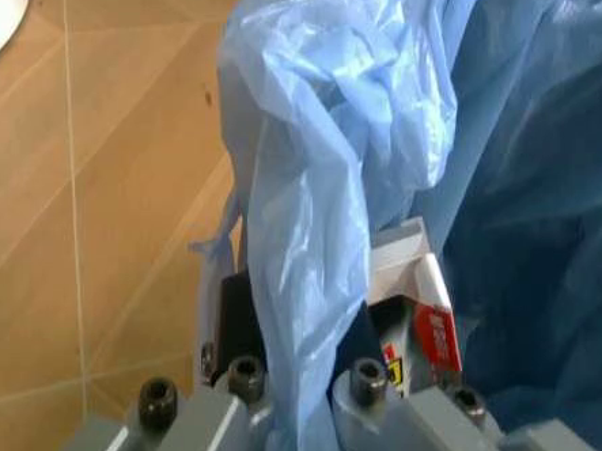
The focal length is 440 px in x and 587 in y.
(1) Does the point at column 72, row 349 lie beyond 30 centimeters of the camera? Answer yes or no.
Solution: Yes
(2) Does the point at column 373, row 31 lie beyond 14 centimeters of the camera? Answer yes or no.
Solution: No
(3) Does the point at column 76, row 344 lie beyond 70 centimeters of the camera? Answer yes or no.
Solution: No
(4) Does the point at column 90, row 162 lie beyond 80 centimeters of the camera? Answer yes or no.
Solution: No
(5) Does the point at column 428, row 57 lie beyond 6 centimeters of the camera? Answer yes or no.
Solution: Yes
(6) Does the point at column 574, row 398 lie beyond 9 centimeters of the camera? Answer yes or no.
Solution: Yes
